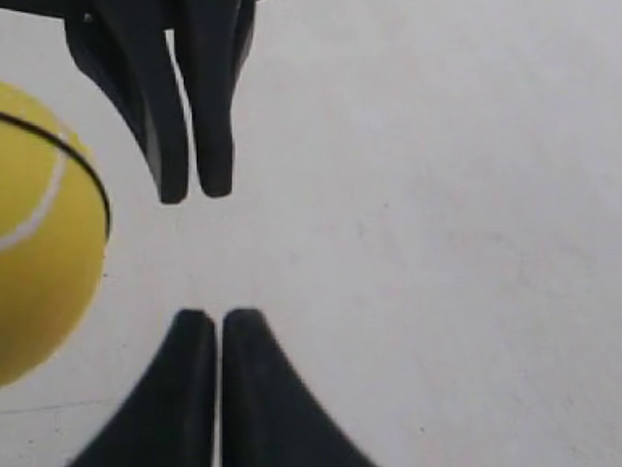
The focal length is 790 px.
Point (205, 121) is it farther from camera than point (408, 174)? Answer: no
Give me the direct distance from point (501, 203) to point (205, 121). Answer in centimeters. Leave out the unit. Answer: 27.7
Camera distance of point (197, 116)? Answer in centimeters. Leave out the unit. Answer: 17.0
